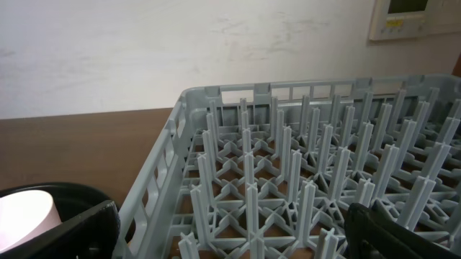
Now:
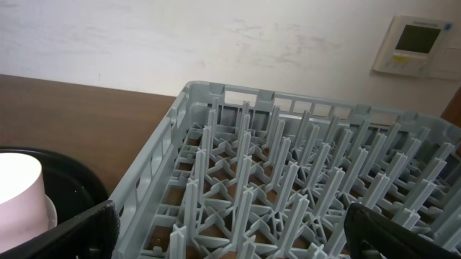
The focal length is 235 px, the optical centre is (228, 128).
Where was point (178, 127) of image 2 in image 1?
[180, 137]
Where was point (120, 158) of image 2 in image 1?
[132, 177]
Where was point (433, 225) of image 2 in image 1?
[457, 188]
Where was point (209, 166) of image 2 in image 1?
[217, 169]
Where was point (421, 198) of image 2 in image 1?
[437, 162]
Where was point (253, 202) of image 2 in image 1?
[266, 197]
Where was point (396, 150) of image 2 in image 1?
[405, 117]
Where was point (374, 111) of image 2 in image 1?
[377, 82]
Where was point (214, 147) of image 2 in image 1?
[219, 149]
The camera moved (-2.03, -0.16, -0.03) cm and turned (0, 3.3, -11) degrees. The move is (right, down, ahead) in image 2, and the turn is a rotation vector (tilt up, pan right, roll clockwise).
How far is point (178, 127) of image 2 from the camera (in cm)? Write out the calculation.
In image 1: (180, 137)
Lens distortion: small
Corrected for the turn = (180, 137) rotated by (0, -3.3, 11) degrees = (165, 126)
Shift in x = 165 − 178 = -13 px
Pixels from centre = 165 − 228 = -63 px
Depth = (focal length × move right − pixels from centre × move ahead) / shift = (235 × (-2.03) − (-63) × (-0.03)) / (-13) = (-477.05 − 1.89) / (-13) = -478.94 / (-13) = 36.8 cm
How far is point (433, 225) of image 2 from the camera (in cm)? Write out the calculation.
In image 1: (457, 188)
Lens distortion: small
Corrected for the turn = (457, 188) rotated by (0, -3.3, 11) degrees = (418, 224)
Shift in x = 418 − 433 = -15 px
Pixels from centre = 418 − 228 = 190 px
Depth = (focal length × move right − pixels from centre × move ahead) / shift = (235 × (-2.03) − 190 × (-0.03)) / (-15) = (-477.05 − (-5.7)) / (-15) = -471.35 / (-15) = 31.4 cm
